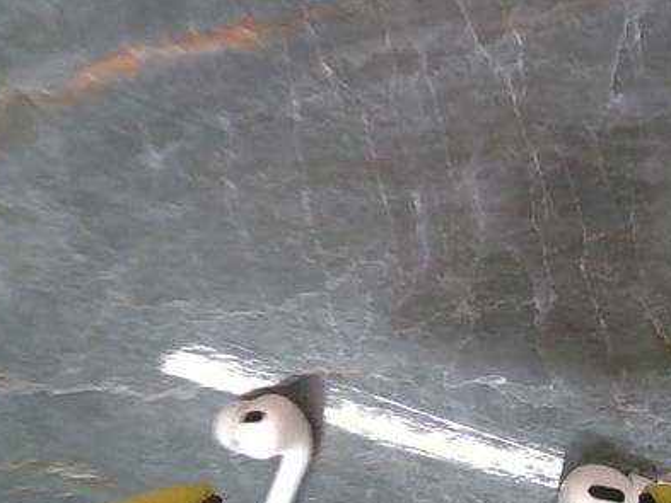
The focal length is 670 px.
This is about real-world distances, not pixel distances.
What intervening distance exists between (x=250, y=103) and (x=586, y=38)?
78mm

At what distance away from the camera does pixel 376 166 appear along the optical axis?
0.153m

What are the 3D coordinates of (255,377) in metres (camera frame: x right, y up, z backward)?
(-0.020, -0.032, -0.170)

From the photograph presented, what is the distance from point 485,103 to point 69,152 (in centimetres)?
10.8

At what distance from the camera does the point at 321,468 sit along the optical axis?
166mm

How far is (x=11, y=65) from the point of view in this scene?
0.185m

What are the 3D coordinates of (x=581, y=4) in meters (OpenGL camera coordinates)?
(0.051, 0.052, -0.134)

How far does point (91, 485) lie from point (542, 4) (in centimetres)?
16.9

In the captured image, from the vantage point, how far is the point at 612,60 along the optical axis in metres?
0.133

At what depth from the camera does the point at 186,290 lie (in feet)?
0.571

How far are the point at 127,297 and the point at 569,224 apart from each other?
11.3 centimetres

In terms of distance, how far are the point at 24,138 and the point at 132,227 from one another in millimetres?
38

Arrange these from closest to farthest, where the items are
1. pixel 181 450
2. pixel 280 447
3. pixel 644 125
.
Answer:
pixel 644 125
pixel 280 447
pixel 181 450

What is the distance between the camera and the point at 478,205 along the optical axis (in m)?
0.146

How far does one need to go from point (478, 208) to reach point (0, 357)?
0.457ft

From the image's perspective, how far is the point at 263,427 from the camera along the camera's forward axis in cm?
15.5

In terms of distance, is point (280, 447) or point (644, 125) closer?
point (644, 125)

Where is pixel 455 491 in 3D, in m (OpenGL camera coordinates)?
(0.028, -0.057, -0.155)

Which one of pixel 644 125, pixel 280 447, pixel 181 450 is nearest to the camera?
pixel 644 125

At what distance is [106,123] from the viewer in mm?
177

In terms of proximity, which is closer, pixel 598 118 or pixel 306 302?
pixel 598 118

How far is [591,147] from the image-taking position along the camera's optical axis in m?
0.136

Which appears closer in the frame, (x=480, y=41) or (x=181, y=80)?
(x=480, y=41)
